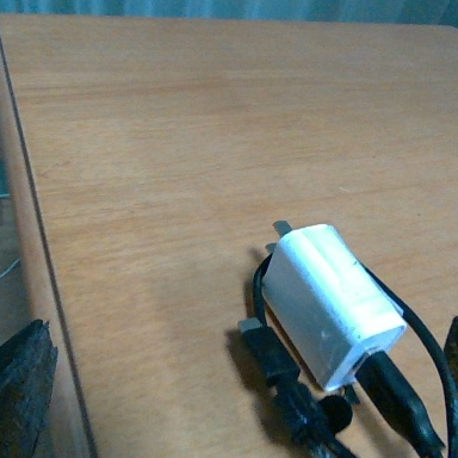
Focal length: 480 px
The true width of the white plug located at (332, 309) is 5.0 cm.
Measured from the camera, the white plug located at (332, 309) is 15.7 cm away.
